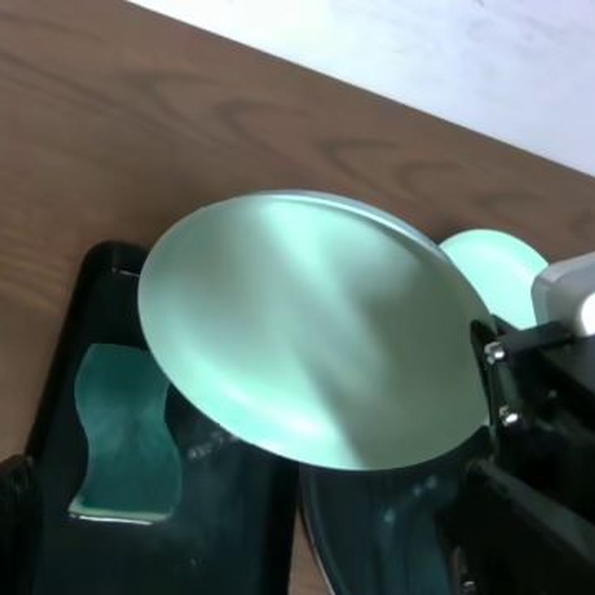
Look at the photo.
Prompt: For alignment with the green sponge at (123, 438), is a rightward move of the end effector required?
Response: no

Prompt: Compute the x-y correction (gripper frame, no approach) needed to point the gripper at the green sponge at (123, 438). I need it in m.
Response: 0.090 metres to the left, 0.186 metres down.

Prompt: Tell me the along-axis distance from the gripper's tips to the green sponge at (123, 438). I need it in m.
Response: 0.228 metres.

